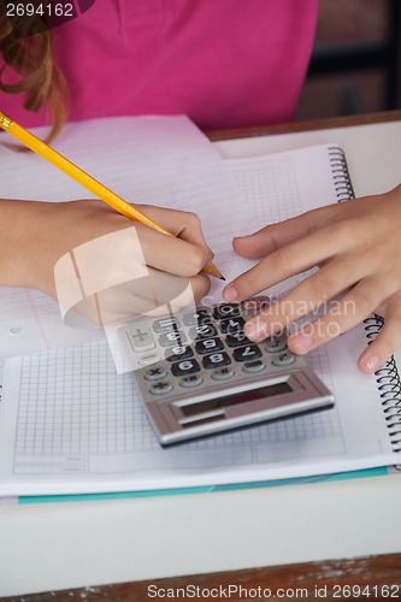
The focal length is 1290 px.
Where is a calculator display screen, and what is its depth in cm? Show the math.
Location: (235, 399)
Edges: (182, 411), (289, 387)
Size in pixels = √((289 - 182)² + (411 - 387)²) = 110 px
Actual size ≈ 6.1 cm
Depth = focal length × actual size / size in pixels = 1290 × 6.1 / 110 = 71.5 cm
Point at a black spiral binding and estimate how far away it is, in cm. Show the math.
Location: (387, 385)
Edges: (373, 314), (400, 450)
Size in pixels = √((400 - 373)² + (450 - 314)²) = 139 px
Actual size ≈ 8.1 cm
Depth = focal length × actual size / size in pixels = 1290 × 8.1 / 139 = 75.2 cm
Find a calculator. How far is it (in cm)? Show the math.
Location: (216, 372)
Edges: (124, 355), (331, 394)
Size in pixels = √((331 - 124)² + (394 - 355)²) = 211 px
Actual size ≈ 12.0 cm
Depth = focal length × actual size / size in pixels = 1290 × 12.0 / 211 = 73.4 cm
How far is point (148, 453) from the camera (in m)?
0.72
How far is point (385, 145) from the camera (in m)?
0.96
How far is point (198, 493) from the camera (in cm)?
71.8
